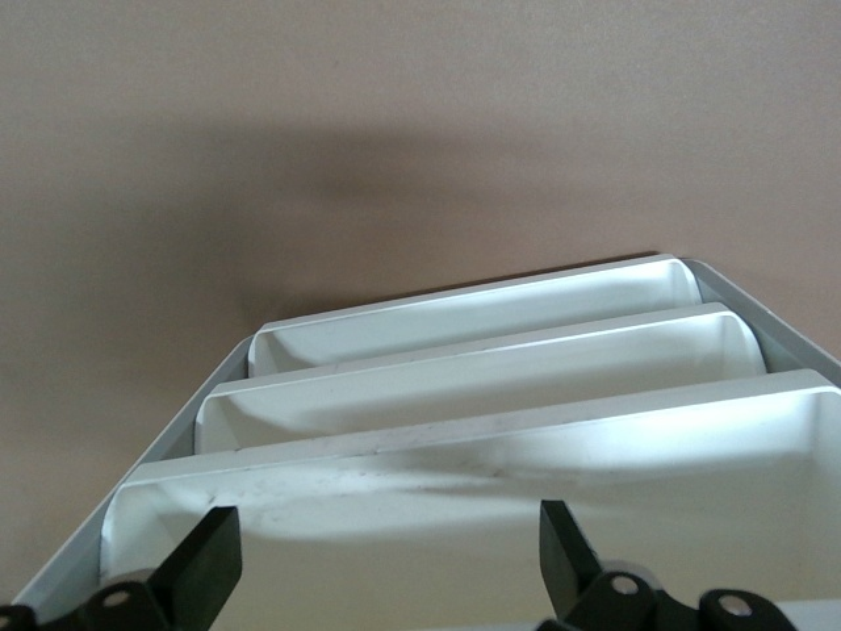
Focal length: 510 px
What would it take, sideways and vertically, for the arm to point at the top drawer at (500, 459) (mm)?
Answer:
right 36 millimetres and up 15 millimetres
